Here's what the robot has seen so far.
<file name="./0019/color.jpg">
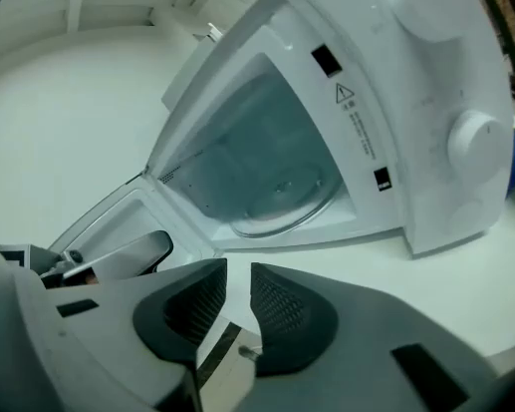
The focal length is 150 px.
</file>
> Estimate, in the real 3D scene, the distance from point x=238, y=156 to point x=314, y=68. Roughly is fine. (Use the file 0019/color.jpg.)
Approximately 0.38 m.
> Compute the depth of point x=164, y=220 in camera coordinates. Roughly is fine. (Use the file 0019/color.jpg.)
About 0.26 m from the camera.
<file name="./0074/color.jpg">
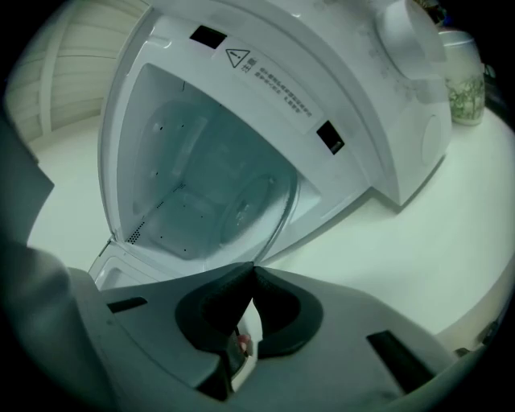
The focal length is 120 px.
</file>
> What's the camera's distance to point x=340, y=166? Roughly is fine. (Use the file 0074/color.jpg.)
That's 0.08 m.
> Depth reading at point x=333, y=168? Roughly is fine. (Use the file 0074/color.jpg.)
Depth: 0.08 m.
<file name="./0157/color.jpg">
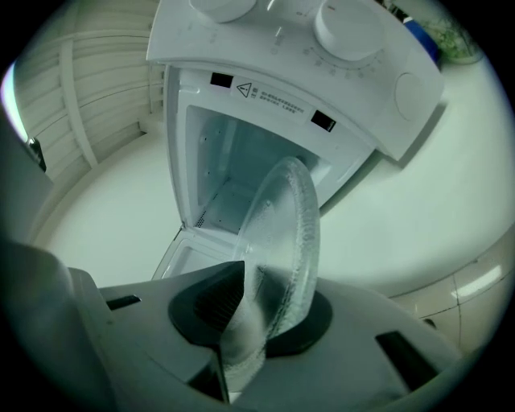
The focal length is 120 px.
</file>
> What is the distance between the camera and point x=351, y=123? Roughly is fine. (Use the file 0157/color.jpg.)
That's 0.09 m.
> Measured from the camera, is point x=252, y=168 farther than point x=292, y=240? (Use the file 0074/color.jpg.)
yes
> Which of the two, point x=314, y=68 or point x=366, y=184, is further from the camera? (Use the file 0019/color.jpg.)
The farther one is point x=366, y=184.
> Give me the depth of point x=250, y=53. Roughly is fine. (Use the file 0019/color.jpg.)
Its depth is about 0.08 m.
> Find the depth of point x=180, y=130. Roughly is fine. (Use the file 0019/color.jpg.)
Estimated at 0.16 m.
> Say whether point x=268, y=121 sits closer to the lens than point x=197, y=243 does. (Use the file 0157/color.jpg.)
yes
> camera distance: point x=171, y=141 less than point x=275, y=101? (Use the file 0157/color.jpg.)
no
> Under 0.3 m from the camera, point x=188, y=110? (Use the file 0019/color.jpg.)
yes
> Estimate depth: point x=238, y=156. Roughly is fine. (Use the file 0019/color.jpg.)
I'd estimate 0.44 m.
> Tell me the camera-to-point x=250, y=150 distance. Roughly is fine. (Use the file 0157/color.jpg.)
Around 0.38 m.
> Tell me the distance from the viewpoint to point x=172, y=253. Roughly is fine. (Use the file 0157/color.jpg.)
About 0.25 m from the camera.
